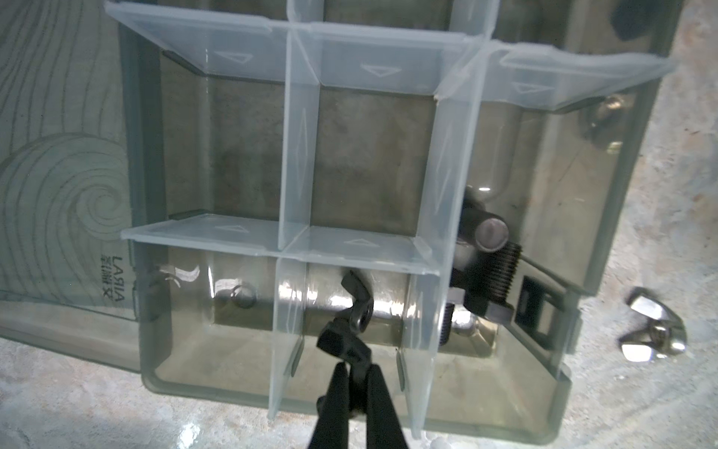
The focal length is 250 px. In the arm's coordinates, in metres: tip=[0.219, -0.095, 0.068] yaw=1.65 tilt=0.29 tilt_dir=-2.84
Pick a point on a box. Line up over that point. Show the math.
Box: pixel (150, 341)
Where the gripper would land: (358, 299)
Error right in the image ≈ -0.098 m
Error up in the image ≈ -0.003 m
Image right, in the arm's axes = (cos(yaw), sin(yaw)) = (cos(1.65), sin(1.65)) = (-0.079, 0.997)
Image up, in the arm's axes = (-sin(yaw), cos(yaw)) = (-0.997, -0.079)
Move = error right × image right + error up × image up = -0.098 × (-0.079, 0.997) + (-0.003) × (-0.997, -0.079) = (0.011, -0.097) m
New position = tip + move = (0.219, -0.095) + (0.011, -0.097) = (0.230, -0.192) m
Distance to move = √(0.011² + (-0.097)²) = 0.098 m
Lined up before the move (within 0.02 m)? 0.098 ≥ 0.02, so no
